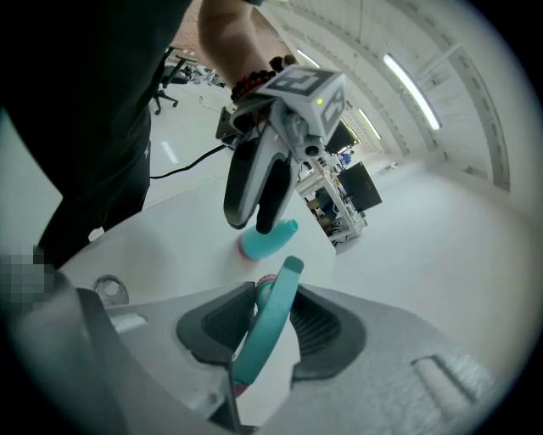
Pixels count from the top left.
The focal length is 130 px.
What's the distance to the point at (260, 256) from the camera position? About 27.5 centimetres.
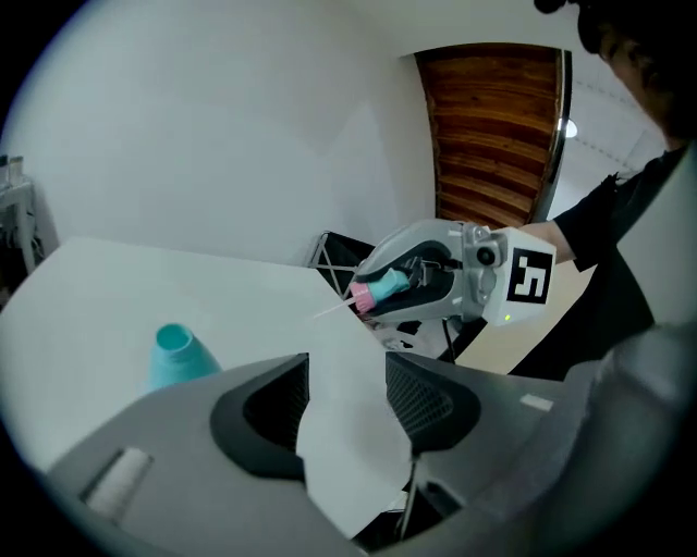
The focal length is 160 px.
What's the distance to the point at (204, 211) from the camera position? About 74.1 centimetres.
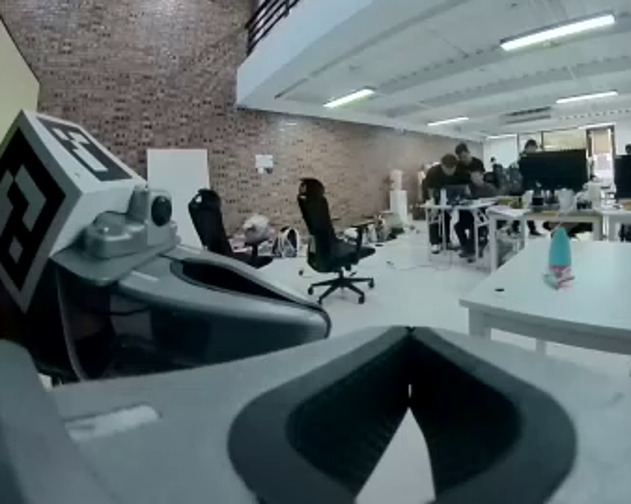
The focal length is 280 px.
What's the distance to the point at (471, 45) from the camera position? About 246.2 centimetres.
